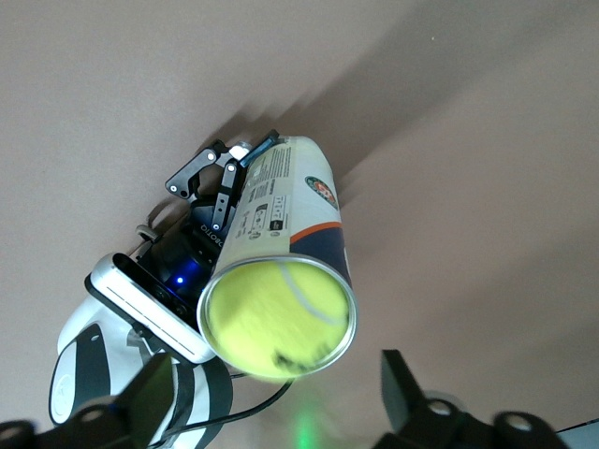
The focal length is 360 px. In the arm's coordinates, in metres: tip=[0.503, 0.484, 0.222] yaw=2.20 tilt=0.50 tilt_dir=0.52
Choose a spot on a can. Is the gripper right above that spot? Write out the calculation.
Can: at (285, 224)
Where the gripper would land: (279, 340)
Gap right in the picture ≈ 0.002 m
Gap up in the picture ≈ 0.045 m
Picture right, in the arm's axes = (cos(yaw), sin(yaw)) = (cos(2.20), sin(2.20)) = (-0.589, 0.808)
Picture up, in the arm's axes = (-sin(yaw), cos(yaw)) = (-0.808, -0.589)
Move = gap right × picture right + gap up × picture up = 0.002 × (-0.589, 0.808) + 0.045 × (-0.808, -0.589) = (-0.038, -0.025) m
Target = tip + move = (0.503, 0.484) + (-0.038, -0.025) = (0.465, 0.459) m
Distance to move = √((-0.038)² + (-0.025)²) = 0.045 m
Lined up (within 0.02 m)? 0.045 ≥ 0.02, so no
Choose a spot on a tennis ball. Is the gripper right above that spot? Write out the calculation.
Tennis ball: at (277, 313)
Where the gripper would land: (279, 340)
Gap right in the picture ≈ 0.000 m
Gap up in the picture ≈ 0.015 m
Picture right, in the arm's axes = (cos(yaw), sin(yaw)) = (cos(2.20), sin(2.20)) = (-0.589, 0.808)
Picture up, in the arm's axes = (-sin(yaw), cos(yaw)) = (-0.808, -0.589)
Move = gap right × picture right + gap up × picture up = 0.000 × (-0.589, 0.808) + 0.015 × (-0.808, -0.589) = (-0.012, -0.009) m
Target = tip + move = (0.503, 0.484) + (-0.012, -0.009) = (0.491, 0.475) m
Distance to move = √((-0.012)² + (-0.009)²) = 0.015 m
Lined up (within 0.02 m)? 0.015 < 0.02, so yes
